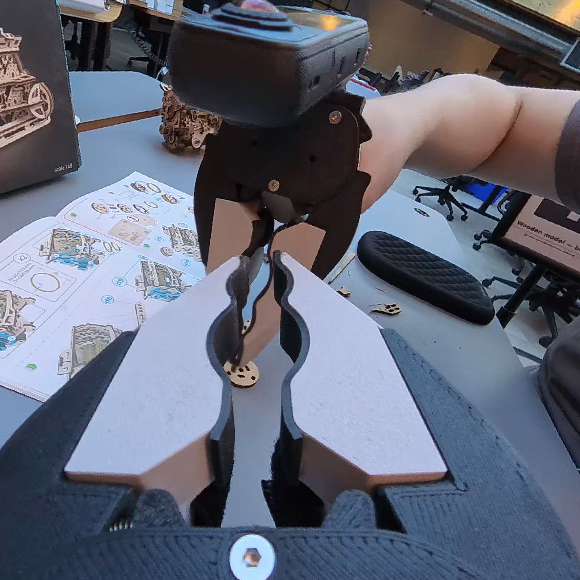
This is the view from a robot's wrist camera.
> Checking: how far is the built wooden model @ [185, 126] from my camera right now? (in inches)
20.1
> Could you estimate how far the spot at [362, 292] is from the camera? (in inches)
16.8
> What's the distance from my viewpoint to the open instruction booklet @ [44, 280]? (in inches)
9.6
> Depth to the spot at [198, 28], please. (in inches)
4.2
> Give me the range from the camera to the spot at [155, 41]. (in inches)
145.1
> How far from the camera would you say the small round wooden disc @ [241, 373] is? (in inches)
10.0
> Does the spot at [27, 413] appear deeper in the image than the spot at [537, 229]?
nope
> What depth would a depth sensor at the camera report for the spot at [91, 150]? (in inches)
17.0
